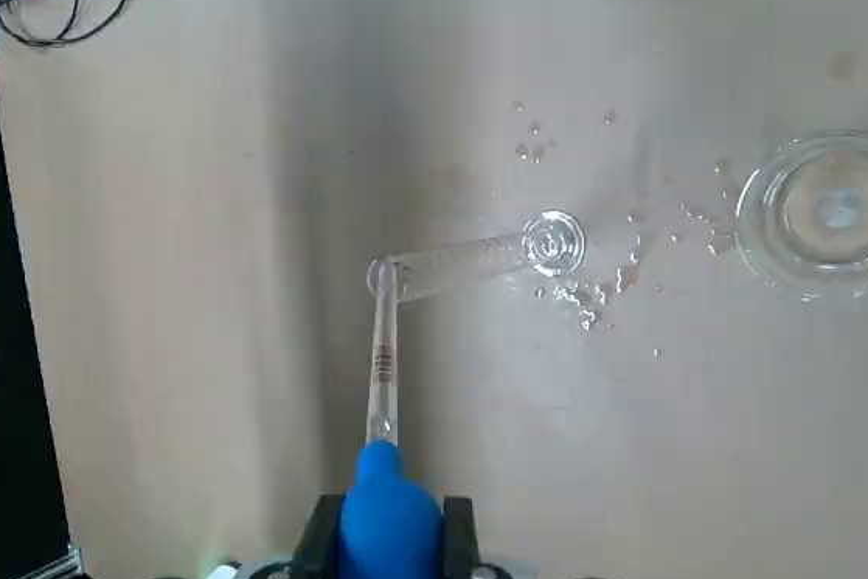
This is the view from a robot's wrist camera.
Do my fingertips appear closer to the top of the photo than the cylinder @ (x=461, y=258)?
No.
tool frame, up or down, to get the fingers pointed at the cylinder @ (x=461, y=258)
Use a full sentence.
To aim directly at the cylinder @ (x=461, y=258), the end effector must shift, in its own frame, up.
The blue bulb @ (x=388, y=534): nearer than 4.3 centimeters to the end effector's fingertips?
Yes
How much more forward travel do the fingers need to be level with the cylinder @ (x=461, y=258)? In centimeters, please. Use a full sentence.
Along where the gripper points, the separation between its tips and the cylinder @ (x=461, y=258) is 26.5 centimeters.
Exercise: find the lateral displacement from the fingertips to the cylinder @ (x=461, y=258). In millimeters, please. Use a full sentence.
The arm's lateral step to align the jaws with the cylinder @ (x=461, y=258) is 29 millimeters to the right.
